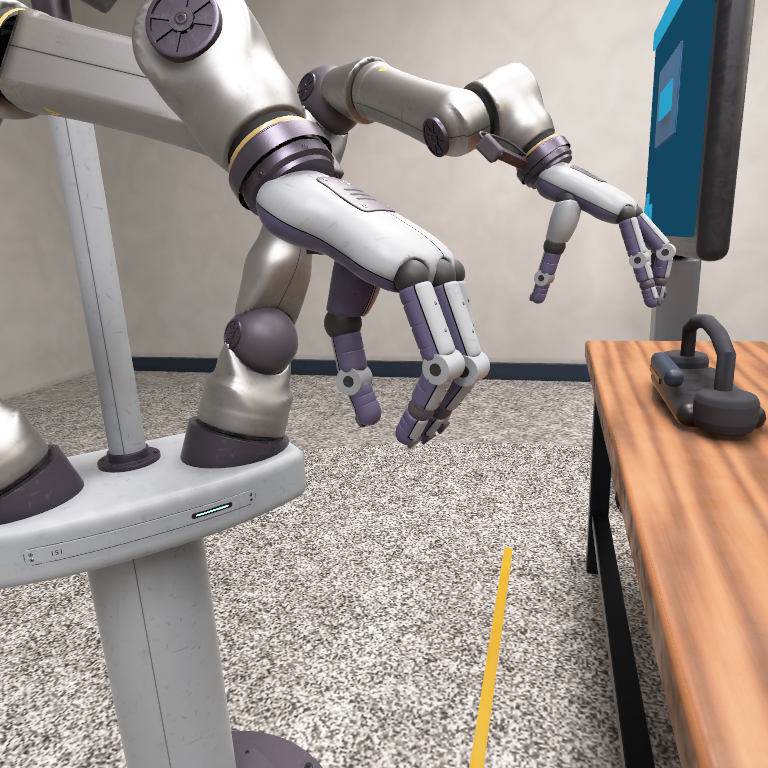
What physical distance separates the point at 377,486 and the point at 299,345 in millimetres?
2515

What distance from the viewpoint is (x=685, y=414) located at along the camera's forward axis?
0.975m

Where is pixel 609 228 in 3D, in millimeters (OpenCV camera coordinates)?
(1600, -1103, 3989)

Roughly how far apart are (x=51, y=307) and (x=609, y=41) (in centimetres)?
486.7

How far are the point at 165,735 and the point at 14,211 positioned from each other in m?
5.003

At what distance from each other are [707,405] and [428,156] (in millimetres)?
3723

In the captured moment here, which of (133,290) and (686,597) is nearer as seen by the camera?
(686,597)

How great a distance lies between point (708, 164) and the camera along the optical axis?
179.1cm

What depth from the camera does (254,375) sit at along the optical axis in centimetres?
85.1

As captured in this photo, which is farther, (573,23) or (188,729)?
(573,23)

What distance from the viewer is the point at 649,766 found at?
975 millimetres

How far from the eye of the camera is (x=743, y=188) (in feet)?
12.152

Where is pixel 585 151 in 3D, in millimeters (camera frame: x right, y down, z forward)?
(1401, -1617, 3908)

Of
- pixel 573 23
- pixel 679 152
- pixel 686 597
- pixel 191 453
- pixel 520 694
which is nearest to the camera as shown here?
pixel 686 597

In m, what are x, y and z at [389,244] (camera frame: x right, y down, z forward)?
(0.003, -0.072, 0.292)

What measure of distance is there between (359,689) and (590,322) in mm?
3402

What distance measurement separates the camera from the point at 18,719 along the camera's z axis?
55.69 inches

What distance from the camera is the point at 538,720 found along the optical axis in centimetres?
133.8

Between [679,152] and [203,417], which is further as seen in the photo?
[679,152]

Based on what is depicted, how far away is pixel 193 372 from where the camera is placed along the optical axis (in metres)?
5.226

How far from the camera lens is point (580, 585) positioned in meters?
1.836

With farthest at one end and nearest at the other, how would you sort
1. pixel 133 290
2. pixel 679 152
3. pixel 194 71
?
pixel 133 290 > pixel 679 152 > pixel 194 71

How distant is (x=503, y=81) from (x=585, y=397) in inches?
137.79
